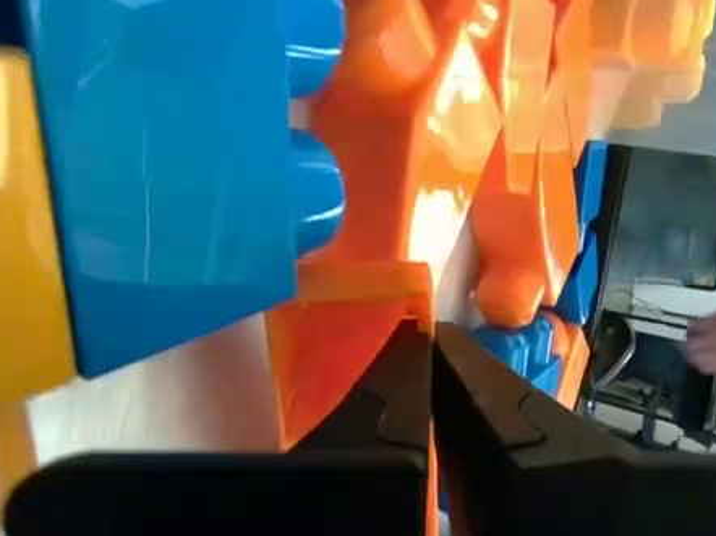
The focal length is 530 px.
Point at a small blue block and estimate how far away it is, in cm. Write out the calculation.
Location: (590, 170)
Edges: (584, 224), (593, 140)
Size in pixels = √((593 − 584)² + (224 − 140)²) = 84 px
Physical size ≈ 4.0 cm
Distance from the camera = focal length × physical size / size in pixels = 530 × 4.0 / 84 = 25.2 cm
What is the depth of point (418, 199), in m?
0.125
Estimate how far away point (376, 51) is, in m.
0.116
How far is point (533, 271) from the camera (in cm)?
21.7
